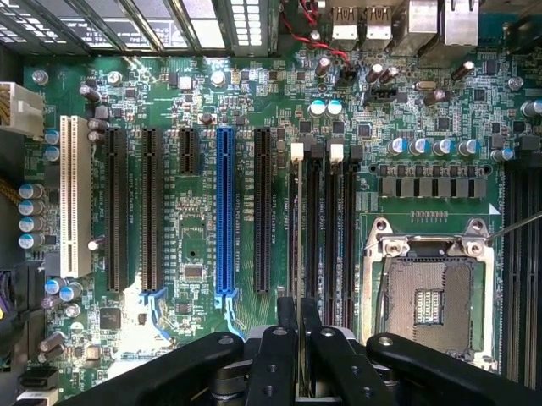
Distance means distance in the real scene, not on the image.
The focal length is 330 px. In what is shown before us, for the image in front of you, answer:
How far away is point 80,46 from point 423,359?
21.2cm

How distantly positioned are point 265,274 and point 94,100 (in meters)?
0.137

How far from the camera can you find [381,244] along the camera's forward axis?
0.188m

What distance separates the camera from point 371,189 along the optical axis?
0.190 m

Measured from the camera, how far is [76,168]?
17.4 cm

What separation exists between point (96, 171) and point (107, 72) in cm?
5.7

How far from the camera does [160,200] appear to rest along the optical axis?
0.608 ft

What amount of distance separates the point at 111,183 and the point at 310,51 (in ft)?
0.438

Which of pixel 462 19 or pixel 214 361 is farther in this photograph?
pixel 462 19

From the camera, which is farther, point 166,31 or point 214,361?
point 166,31

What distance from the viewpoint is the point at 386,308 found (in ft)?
0.621

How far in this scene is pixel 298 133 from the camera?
0.621ft

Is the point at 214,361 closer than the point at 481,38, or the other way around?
the point at 214,361

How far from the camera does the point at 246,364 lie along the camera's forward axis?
98mm

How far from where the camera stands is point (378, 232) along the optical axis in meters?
0.190

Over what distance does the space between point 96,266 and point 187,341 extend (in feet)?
0.222

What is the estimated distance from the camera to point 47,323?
0.618ft

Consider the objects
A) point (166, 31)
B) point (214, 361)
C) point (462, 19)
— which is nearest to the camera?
point (214, 361)

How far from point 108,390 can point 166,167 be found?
13.4 centimetres

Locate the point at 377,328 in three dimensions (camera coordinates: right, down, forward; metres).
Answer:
(0.061, 0.070, 0.189)

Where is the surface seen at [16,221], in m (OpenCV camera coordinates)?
(-0.142, 0.008, 0.185)

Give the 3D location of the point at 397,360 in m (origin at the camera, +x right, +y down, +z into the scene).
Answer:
(0.036, 0.044, 0.094)

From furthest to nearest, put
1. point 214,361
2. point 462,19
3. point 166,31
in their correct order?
point 166,31
point 462,19
point 214,361
